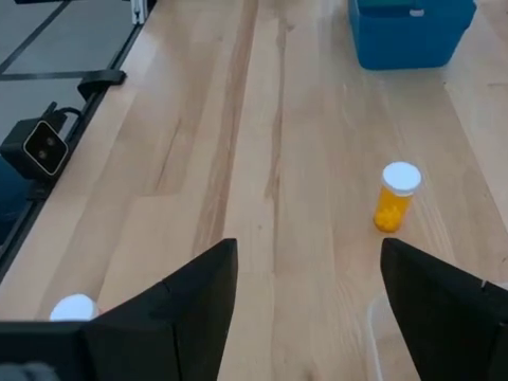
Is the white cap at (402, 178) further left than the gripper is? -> no
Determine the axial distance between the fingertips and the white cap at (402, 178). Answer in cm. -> 13.2 centimeters
